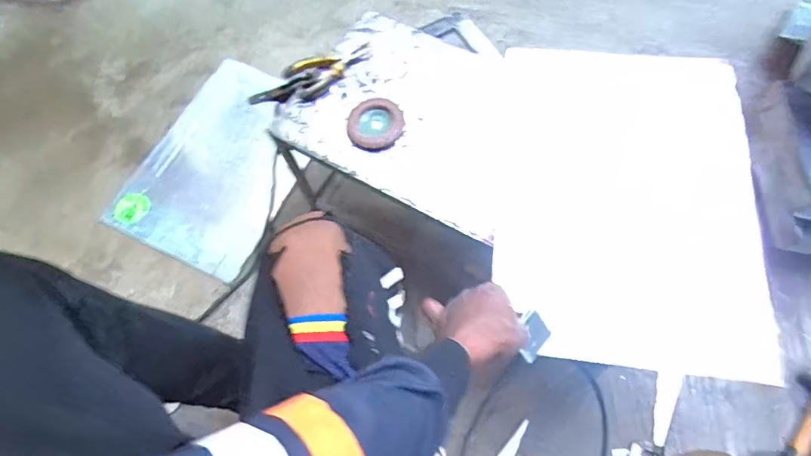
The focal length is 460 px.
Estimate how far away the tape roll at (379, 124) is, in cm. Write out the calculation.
Opposite edges: (346, 124), (405, 124)
Real size: about 9.2 cm
Apparent size = 405 - 346 = 59 px
Distance from the camera = focal length * real size / apparent size = 460 * 9.2 / 59 = 71.7 cm
